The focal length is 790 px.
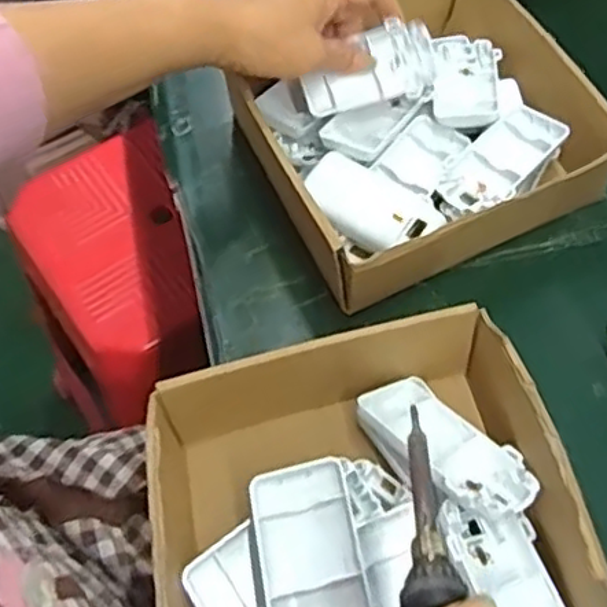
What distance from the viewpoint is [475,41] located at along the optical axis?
0.571m

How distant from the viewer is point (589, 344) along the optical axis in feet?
1.573

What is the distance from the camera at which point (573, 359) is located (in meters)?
0.479

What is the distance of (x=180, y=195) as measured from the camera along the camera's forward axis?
1.808ft

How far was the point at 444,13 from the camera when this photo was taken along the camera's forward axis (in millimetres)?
576

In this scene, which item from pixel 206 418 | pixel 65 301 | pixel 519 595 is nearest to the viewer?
pixel 519 595

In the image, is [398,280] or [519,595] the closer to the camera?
[519,595]

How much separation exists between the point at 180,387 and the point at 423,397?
130mm

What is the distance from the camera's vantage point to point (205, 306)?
513 millimetres

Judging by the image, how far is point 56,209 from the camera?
89.8cm

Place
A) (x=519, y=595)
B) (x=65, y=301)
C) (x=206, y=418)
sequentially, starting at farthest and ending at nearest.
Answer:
(x=65, y=301) > (x=206, y=418) > (x=519, y=595)

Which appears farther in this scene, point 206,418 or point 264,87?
point 264,87

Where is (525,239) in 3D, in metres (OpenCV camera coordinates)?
(0.147, -0.043, 0.515)

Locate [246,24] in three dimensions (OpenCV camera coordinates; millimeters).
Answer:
(-34, -163, 445)

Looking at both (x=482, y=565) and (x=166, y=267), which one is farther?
(x=166, y=267)

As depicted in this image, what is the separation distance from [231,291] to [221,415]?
0.096 m

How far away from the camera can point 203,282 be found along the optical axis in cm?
52.3

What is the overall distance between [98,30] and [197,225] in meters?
0.160

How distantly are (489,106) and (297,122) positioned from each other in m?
0.132

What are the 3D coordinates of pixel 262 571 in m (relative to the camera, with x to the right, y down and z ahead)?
(-0.017, 0.117, 0.383)

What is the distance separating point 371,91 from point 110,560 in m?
0.323

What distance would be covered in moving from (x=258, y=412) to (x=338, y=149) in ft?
0.581

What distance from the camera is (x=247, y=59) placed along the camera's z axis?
46.1 cm
